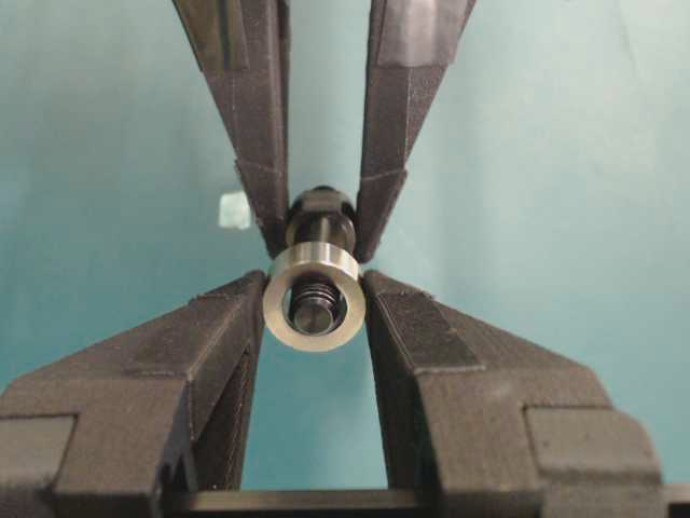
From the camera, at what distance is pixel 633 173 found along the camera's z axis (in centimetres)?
28.4

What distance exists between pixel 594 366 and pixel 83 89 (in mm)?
224

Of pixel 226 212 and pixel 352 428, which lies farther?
pixel 226 212

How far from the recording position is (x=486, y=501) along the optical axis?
0.063 meters

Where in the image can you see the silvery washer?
(289, 313)

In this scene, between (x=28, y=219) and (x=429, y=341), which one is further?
(x=28, y=219)

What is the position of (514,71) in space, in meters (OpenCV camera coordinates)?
(0.080, -0.081, 0.301)

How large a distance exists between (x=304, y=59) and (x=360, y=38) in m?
0.028

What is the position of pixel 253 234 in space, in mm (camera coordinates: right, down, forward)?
(-29, -7, 255)

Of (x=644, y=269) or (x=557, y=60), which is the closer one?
(x=644, y=269)

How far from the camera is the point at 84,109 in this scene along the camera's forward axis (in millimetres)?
271

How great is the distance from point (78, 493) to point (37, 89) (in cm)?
24.7

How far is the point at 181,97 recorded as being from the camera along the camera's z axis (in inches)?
10.94

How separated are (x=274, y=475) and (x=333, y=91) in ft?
0.511

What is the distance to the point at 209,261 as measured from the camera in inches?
9.77

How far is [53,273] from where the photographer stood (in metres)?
0.240

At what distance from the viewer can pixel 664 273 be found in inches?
10.47

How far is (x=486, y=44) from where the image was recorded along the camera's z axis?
1.006ft
